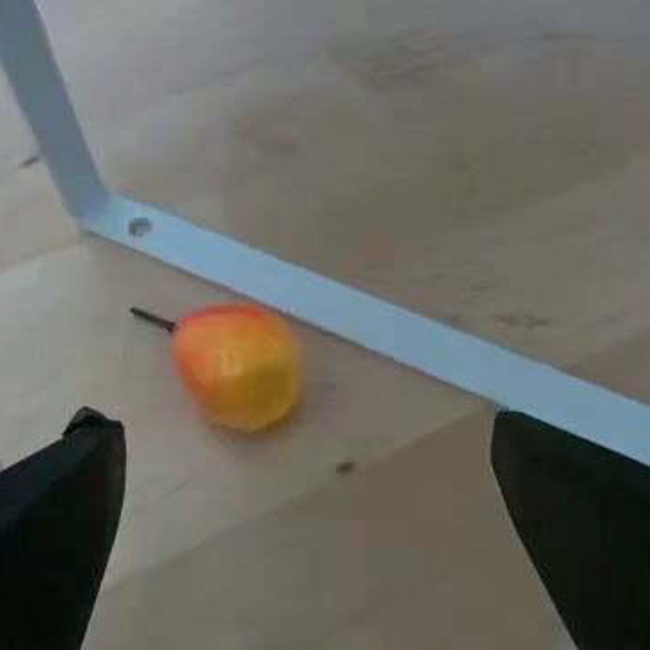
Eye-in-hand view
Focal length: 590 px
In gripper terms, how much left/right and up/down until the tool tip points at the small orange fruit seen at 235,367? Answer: Left: 1.4 cm / up: 0.4 cm
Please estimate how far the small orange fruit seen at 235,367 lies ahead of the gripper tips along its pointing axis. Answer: Roughly 2.1 cm
